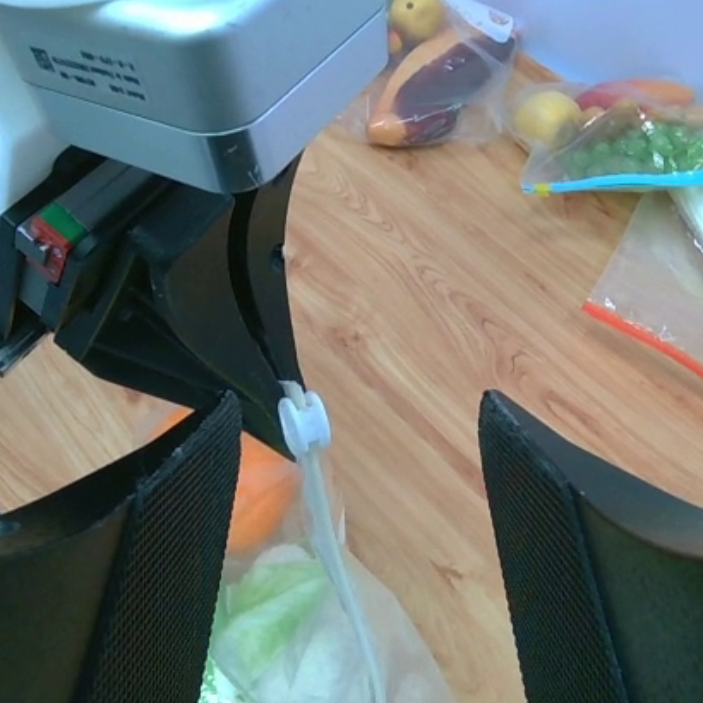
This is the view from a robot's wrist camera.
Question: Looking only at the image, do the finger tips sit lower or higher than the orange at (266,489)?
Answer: Higher

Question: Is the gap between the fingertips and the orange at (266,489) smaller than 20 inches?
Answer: Yes

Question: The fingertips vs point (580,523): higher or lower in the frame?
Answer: Higher

